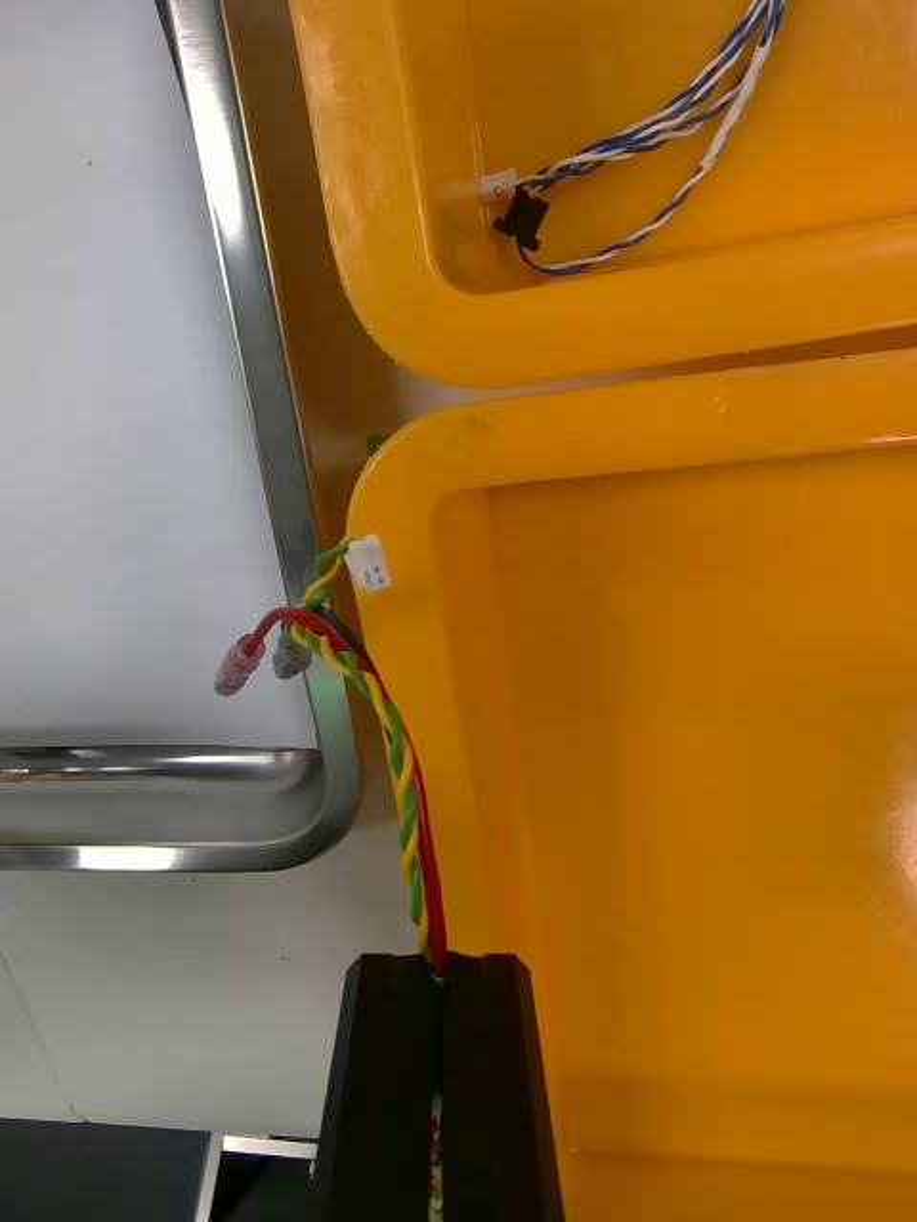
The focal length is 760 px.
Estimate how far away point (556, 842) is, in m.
0.238
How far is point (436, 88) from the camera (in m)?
0.134
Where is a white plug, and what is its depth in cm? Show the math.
Position in the image: (367, 562)
Edge pixels: (358, 539), (376, 591)
Apparent span = √((376 - 358)² + (591 - 539)²) = 55 px
Physical span ≈ 1.1 cm
Depth = focal length · physical span / apparent span = 760 · 1.1 / 55 = 15.2 cm
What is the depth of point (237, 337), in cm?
16.8
